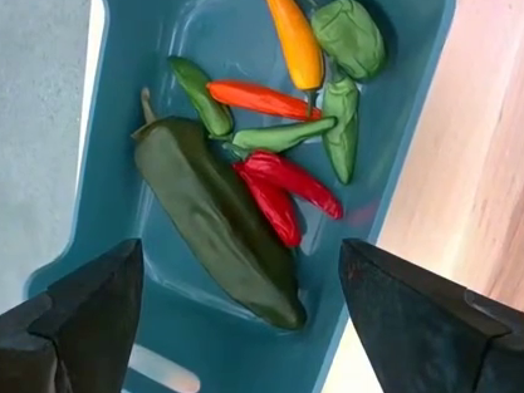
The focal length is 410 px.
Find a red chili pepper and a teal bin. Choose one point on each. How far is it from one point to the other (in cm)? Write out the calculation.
Red chili pepper: at (268, 166), depth ≈ 20.4 cm
Teal bin: at (184, 3), depth ≈ 21.6 cm
Gap across the image ≈ 9.7 cm
Depth gap = 21.6 - 20.4 = 1.2 cm
Total distance = sqrt(gap across the image^2 + depth gap^2) = sqrt(9.7^2 + 1.2^2) = 9.8 cm
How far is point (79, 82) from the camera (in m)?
1.230
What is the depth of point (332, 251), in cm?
20.6
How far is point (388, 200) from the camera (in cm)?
12.9
